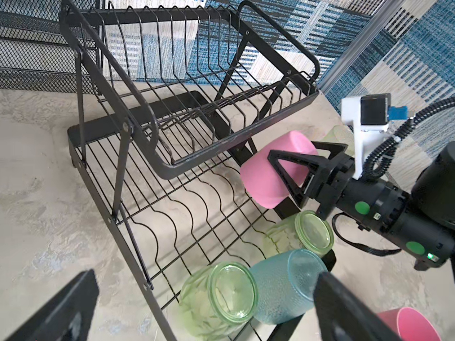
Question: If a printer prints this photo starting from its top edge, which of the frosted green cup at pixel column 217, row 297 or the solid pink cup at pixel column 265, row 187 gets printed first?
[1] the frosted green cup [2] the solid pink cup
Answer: [2]

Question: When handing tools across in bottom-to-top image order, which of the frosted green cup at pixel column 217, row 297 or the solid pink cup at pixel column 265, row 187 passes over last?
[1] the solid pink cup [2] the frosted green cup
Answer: [1]

